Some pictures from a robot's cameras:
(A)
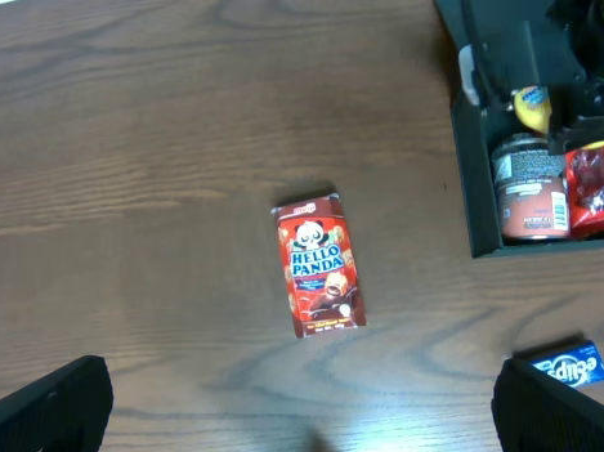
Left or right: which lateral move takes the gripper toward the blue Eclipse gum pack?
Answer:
Right.
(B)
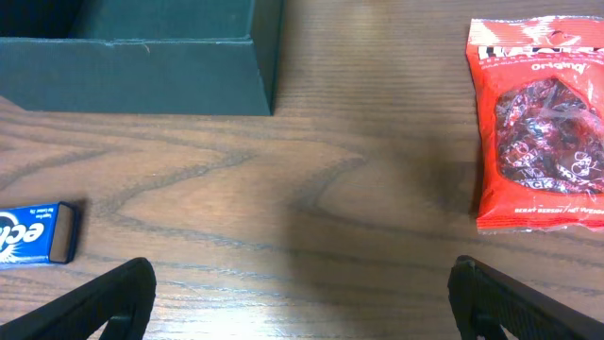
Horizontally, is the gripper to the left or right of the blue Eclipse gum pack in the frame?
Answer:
Right.
